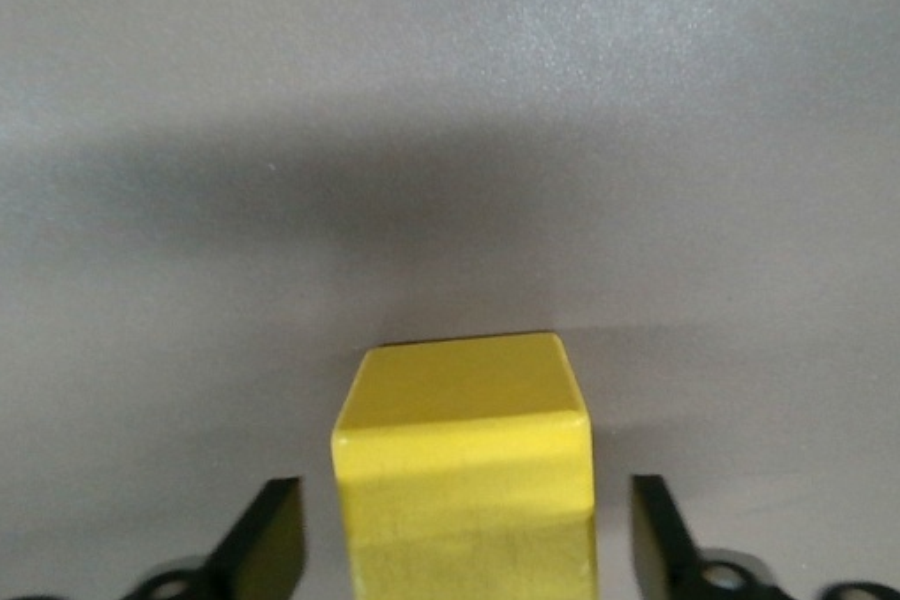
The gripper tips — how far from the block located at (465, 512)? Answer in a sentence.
The block located at (465, 512) lies roughly 3.7cm from the fingertips.
